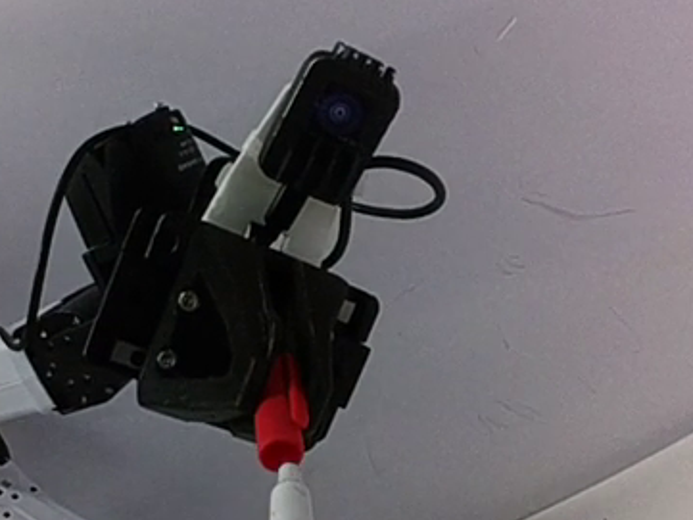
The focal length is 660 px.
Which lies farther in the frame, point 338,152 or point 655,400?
point 655,400

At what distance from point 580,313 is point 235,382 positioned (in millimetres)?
524

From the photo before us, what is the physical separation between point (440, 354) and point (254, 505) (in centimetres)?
23.5

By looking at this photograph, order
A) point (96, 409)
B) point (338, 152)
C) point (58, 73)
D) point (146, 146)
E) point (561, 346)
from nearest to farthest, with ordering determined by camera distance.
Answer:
point (338, 152)
point (146, 146)
point (58, 73)
point (96, 409)
point (561, 346)

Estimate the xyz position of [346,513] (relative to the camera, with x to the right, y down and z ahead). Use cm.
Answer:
(0.2, 25.7, 63.8)

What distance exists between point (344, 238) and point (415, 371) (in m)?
0.368

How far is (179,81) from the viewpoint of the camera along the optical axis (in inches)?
21.68

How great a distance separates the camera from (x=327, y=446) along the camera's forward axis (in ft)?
2.054

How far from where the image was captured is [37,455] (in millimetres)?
587

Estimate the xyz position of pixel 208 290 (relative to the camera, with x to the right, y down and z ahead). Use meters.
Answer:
(-0.045, 0.010, 0.212)

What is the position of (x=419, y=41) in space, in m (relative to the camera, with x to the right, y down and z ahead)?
(0.066, -0.195, 0.567)

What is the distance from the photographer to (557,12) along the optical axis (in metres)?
0.573

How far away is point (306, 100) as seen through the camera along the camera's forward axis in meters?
0.221

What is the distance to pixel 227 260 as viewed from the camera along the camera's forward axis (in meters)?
0.208

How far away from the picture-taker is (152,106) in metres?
0.552

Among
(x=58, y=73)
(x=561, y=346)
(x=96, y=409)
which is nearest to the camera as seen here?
(x=58, y=73)

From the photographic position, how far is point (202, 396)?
0.187 meters

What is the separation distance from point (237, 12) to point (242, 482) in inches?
17.21

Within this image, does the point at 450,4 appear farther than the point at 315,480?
No

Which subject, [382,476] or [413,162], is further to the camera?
[382,476]

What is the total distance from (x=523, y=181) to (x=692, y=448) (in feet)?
1.104

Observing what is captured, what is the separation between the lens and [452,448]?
2.086 feet

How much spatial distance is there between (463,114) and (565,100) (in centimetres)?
10.1
